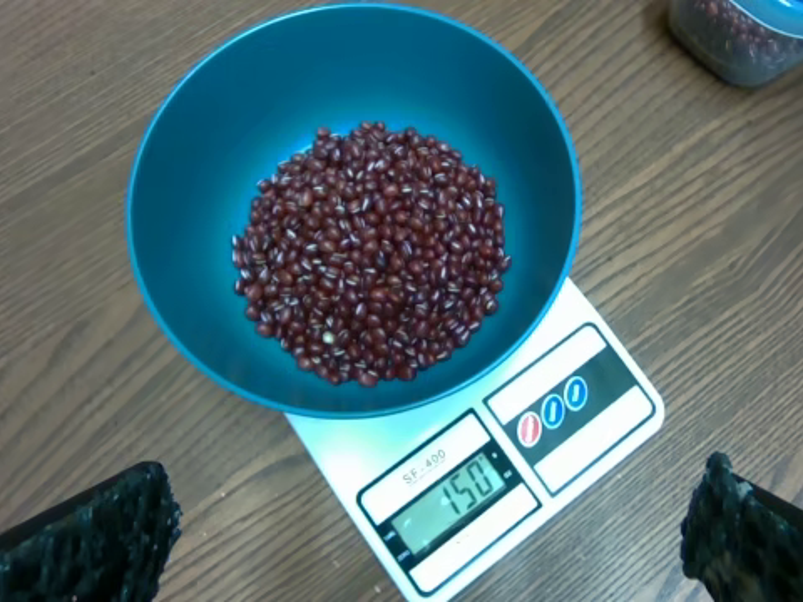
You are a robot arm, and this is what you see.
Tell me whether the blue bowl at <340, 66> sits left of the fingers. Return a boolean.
True

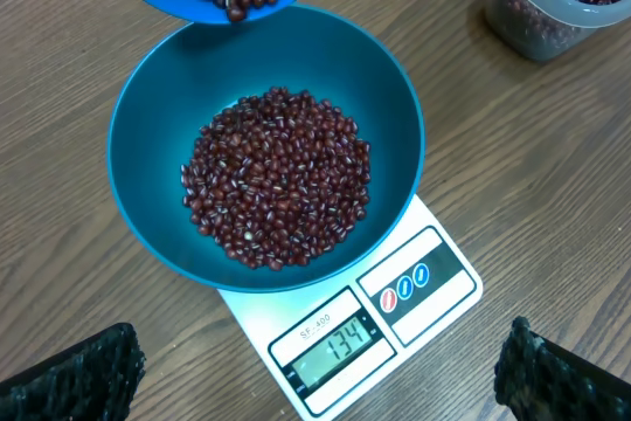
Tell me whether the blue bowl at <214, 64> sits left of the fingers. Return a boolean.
True

